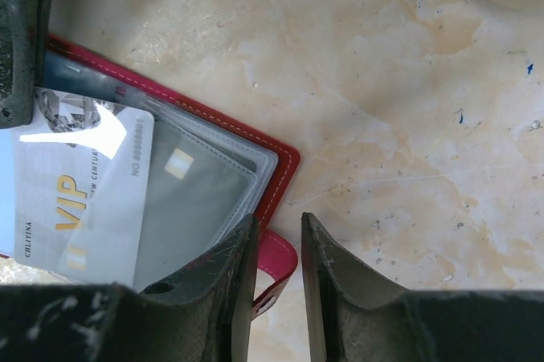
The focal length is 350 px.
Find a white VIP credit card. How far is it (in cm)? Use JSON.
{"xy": [83, 144], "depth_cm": 13.4}
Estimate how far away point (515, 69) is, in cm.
14.6
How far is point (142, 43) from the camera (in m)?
0.137
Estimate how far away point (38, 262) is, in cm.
15.4
